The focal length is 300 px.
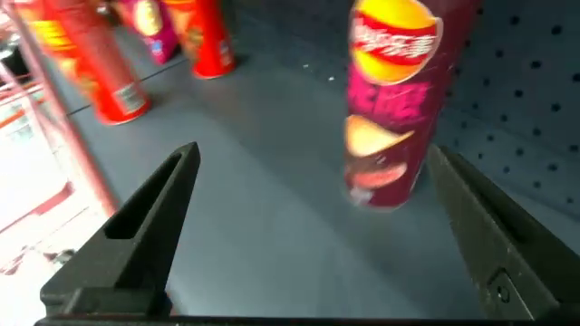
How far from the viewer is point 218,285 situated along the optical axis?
9.27 inches

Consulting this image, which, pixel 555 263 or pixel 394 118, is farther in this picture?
pixel 394 118

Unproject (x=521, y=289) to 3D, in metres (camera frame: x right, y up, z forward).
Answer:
(0.055, -0.029, 0.070)

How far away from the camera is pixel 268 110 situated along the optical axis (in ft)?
1.257

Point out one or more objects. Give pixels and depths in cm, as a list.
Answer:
- purple can [390,109]: 18.2 cm

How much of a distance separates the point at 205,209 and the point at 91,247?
0.707ft

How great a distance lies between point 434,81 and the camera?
165mm

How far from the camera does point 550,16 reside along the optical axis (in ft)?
0.658

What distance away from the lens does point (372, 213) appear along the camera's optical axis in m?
0.270

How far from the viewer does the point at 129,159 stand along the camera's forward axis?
1.113ft

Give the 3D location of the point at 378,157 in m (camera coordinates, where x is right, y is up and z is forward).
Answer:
(0.064, 0.006, 0.216)

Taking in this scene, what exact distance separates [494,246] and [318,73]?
0.368 metres

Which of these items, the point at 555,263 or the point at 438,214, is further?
the point at 438,214

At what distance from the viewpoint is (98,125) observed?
0.389 metres

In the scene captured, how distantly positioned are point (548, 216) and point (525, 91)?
11.3cm

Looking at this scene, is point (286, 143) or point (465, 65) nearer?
point (465, 65)

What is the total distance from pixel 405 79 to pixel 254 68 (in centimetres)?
32.8

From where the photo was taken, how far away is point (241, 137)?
0.352m
